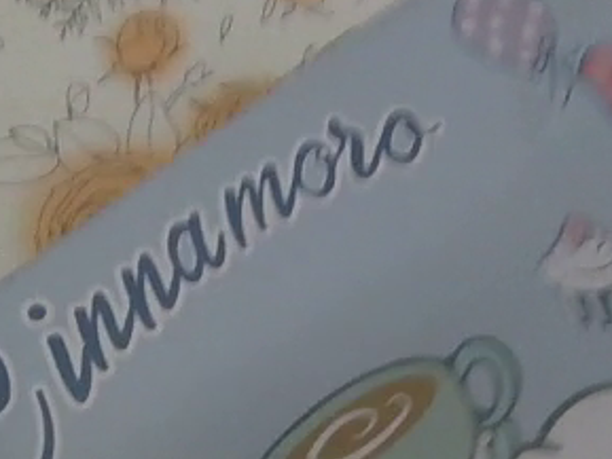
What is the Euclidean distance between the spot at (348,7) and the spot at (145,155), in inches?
approximately 2.8 inches

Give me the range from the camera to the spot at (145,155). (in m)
approximately 0.210 meters

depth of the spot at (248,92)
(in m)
approximately 0.221 meters

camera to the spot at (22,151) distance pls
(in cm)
approximately 20.9 centimeters

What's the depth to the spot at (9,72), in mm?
approximately 220 millimeters

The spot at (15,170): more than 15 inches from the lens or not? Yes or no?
no

